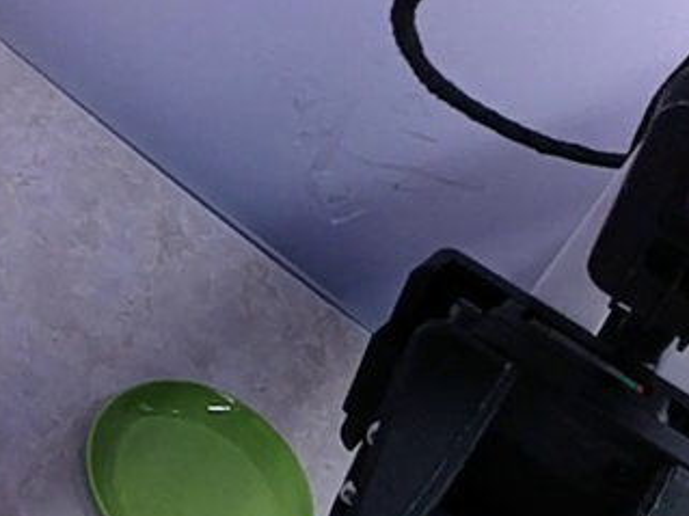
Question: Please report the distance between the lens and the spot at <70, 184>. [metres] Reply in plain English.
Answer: The spot at <70, 184> sits 0.605 metres from the camera.

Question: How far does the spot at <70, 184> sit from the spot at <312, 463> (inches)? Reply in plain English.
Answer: The vector from the spot at <312, 463> to the spot at <70, 184> has a length of 11.8 inches.

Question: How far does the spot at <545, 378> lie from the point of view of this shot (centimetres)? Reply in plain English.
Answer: The spot at <545, 378> is at a depth of 14.7 centimetres.

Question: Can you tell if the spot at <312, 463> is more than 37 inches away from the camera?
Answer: No

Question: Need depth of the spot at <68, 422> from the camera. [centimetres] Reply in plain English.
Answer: Relative to the camera, the spot at <68, 422> sits at a depth of 43.8 centimetres.

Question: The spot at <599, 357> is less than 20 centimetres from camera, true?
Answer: Yes

